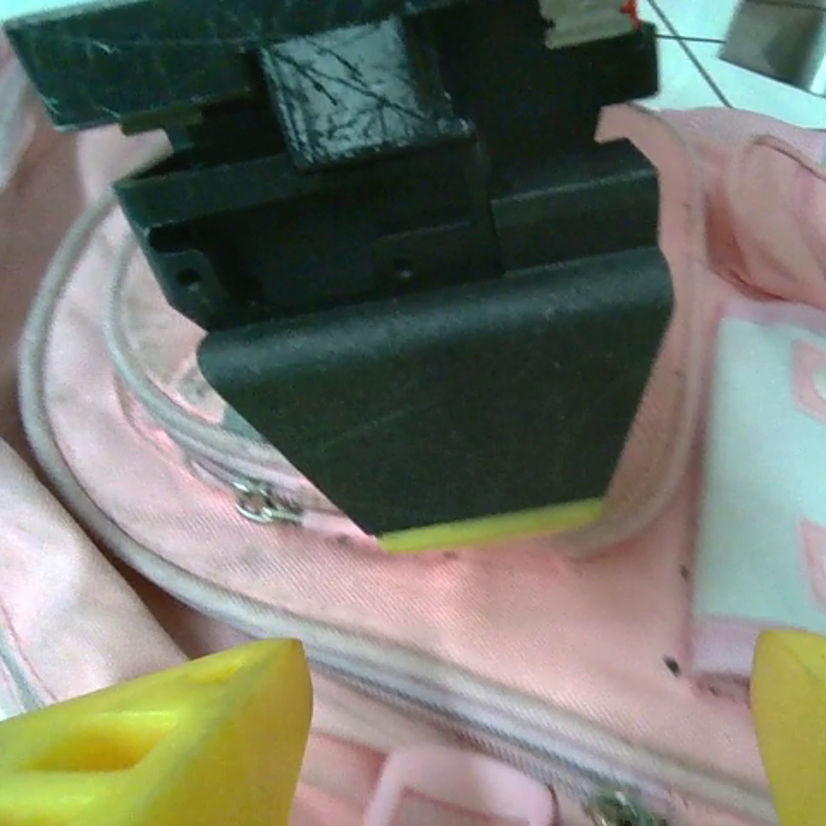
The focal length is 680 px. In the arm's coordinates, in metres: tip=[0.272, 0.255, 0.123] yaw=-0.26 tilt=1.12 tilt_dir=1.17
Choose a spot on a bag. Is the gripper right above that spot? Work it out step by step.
Bag: at (579, 654)
Spot straight below the gripper: (448, 753)
Offset right in the image: about 0.023 m
Offset up in the image: about 0.018 m
Image right, in the arm's axes = (cos(yaw), sin(yaw)) = (cos(-0.26), sin(-0.26)) = (0.966, -0.257)
Image up, in the arm's axes = (-sin(yaw), cos(yaw)) = (0.257, 0.966)
Move = offset right * image right + offset up * image up = 0.023 * (0.966, -0.257) + 0.018 * (0.257, 0.966) = (0.027, 0.011) m
Goal = tip + move = (0.272, 0.255) + (0.027, 0.011) = (0.299, 0.266) m
Distance to move = sqrt(0.027^2 + 0.011^2) = 0.029 m
Lined up (within 0.02 m)? 0.029 >= 0.02, so no
